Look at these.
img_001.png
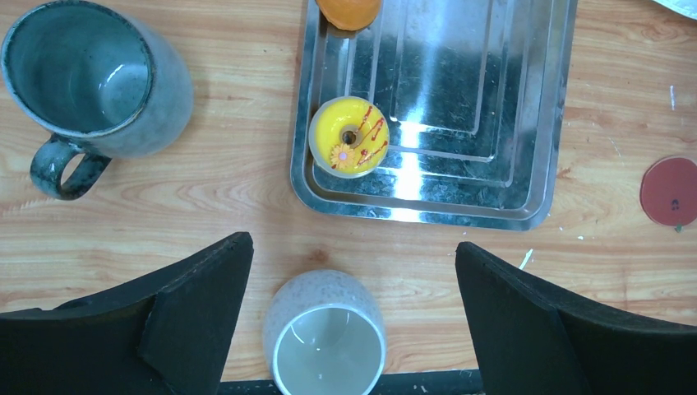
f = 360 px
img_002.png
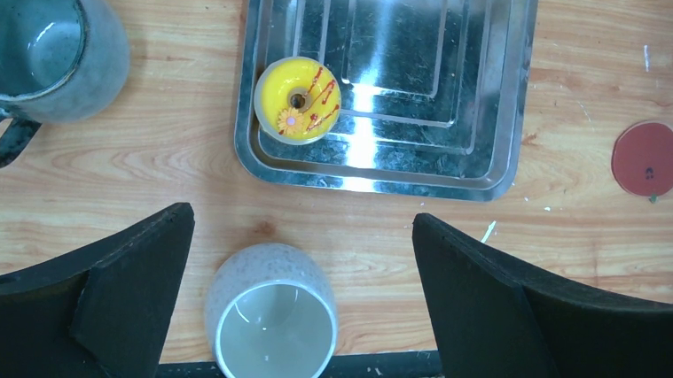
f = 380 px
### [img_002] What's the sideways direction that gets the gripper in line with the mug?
left

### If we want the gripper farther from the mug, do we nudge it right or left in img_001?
right

